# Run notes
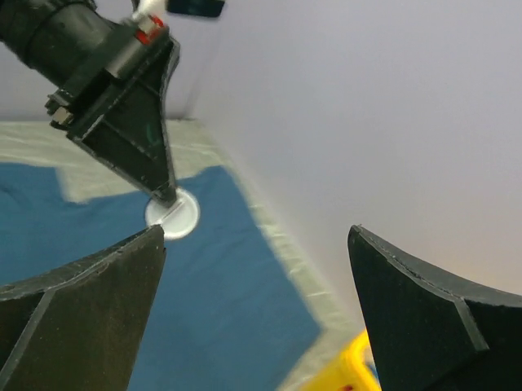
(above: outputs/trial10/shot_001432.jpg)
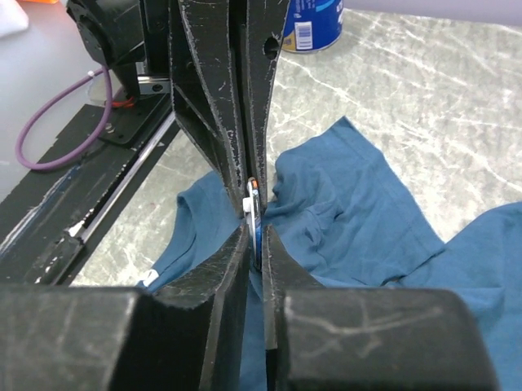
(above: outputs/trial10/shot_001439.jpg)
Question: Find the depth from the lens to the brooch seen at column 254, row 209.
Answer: about 15.4 centimetres

